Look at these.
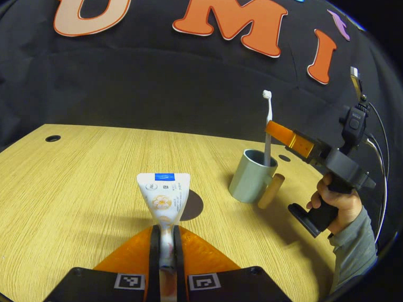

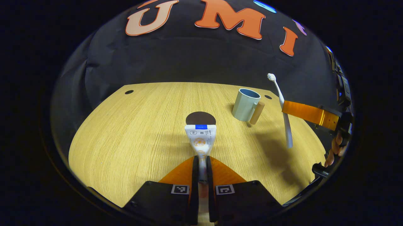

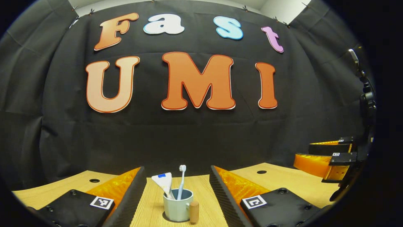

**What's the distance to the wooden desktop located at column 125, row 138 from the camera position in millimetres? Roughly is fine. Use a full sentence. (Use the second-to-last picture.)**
The camera sees the wooden desktop located at column 125, row 138 at a depth of 234 millimeters.

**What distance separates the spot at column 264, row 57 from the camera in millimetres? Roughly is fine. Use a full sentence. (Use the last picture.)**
The z-distance from the camera to the spot at column 264, row 57 is 736 millimeters.

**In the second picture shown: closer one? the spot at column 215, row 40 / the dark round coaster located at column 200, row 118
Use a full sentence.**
Measured from the camera, the closer of the spot at column 215, row 40 and the dark round coaster located at column 200, row 118 is the dark round coaster located at column 200, row 118.

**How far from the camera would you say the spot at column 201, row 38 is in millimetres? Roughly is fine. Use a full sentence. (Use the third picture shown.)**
The depth of the spot at column 201, row 38 is 670 millimeters.

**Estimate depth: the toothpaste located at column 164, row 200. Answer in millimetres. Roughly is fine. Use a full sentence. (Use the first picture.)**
The distance from the camera to the toothpaste located at column 164, row 200 is 130 millimeters.

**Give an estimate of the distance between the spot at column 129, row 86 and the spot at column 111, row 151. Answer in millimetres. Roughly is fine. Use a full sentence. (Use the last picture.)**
As the crow flies, the spot at column 129, row 86 to the spot at column 111, row 151 is 395 millimeters.

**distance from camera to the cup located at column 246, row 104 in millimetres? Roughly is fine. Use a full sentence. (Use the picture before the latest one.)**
The cup located at column 246, row 104 is at a depth of 299 millimeters.

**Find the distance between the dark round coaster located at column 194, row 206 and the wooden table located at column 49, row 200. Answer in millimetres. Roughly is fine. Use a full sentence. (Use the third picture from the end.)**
The estimated distance from the wooden table located at column 49, row 200 to the dark round coaster located at column 194, row 206 is 301 millimeters.

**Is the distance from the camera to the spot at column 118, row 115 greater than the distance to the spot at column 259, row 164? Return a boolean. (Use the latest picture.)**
False

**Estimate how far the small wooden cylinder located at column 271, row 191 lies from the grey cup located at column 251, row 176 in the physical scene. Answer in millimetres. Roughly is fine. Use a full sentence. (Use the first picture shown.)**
From the grey cup located at column 251, row 176 to the small wooden cylinder located at column 271, row 191 it is 59 millimeters.

